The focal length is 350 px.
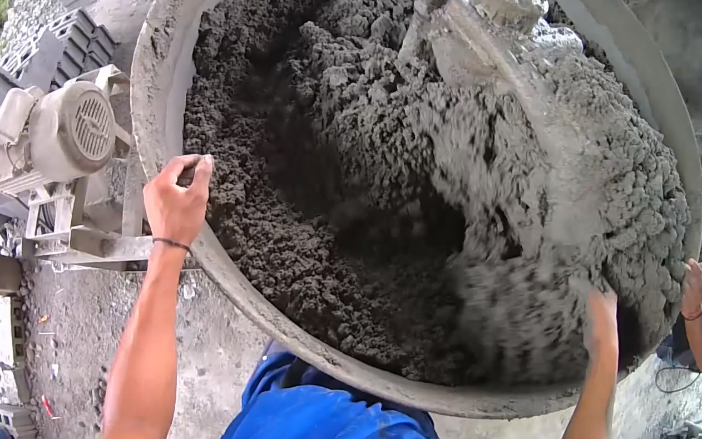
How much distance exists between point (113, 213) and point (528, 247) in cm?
134.3

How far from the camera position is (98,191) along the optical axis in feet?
3.366

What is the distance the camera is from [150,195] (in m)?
0.350

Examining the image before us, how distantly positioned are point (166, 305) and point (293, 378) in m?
0.216

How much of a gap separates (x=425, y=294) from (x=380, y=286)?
90 millimetres

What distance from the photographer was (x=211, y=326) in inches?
54.64

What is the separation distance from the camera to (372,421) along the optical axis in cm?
29.6

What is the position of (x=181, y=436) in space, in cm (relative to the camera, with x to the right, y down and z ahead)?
(-80.3, 103.0, 125.9)

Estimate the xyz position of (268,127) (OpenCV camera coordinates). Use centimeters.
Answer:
(-18.5, -21.3, 75.4)

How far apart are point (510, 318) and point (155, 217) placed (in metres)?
0.581

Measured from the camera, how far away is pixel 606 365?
0.345 metres

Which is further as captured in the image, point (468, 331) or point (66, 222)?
point (66, 222)

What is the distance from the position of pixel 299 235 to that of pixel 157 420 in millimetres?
436

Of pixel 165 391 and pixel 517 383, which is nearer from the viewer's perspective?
pixel 165 391

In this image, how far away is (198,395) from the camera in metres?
1.302

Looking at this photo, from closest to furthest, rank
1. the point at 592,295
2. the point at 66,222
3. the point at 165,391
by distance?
the point at 165,391
the point at 592,295
the point at 66,222

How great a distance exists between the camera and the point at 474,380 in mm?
565

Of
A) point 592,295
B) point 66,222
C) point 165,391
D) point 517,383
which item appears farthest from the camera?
point 66,222

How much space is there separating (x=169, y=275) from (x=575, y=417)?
1.838 ft

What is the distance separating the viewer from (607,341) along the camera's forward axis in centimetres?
36.5

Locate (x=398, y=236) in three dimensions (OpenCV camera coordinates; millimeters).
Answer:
(99, 35, 714)

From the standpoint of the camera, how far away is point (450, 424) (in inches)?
51.62
